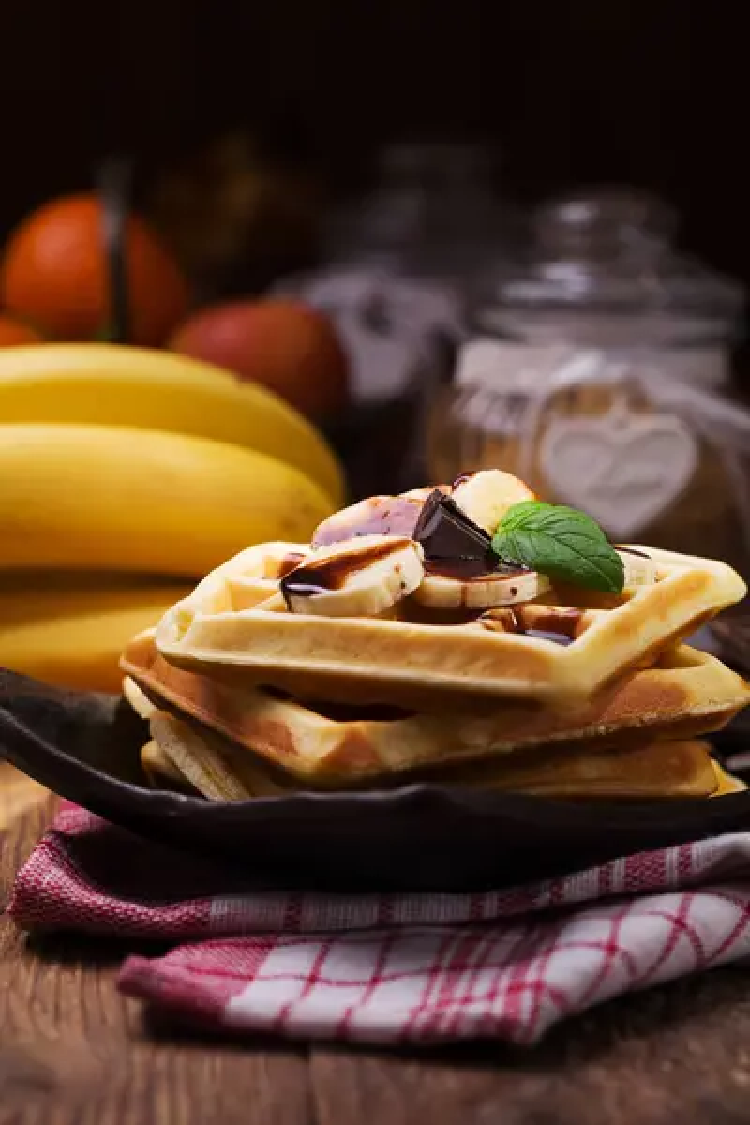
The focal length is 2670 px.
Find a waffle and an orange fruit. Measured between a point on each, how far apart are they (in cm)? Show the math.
Waffle: pixel (514, 773), depth ≈ 59.5 cm
Orange fruit: pixel (272, 349), depth ≈ 100.5 cm
Difference in the image plane ≈ 14.5 cm
Depth difference = 100.5 - 59.5 = 41.0 cm
Total distance = √(difference in the image plane² + depth difference²) = √(14.5² + 41.0²) = 43.5 cm
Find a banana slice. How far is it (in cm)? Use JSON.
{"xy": [355, 576], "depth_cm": 59.6}
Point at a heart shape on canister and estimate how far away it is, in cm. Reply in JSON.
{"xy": [619, 467], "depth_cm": 87.3}
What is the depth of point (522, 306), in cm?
95.1
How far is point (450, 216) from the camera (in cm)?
130.0
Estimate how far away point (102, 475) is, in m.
0.752
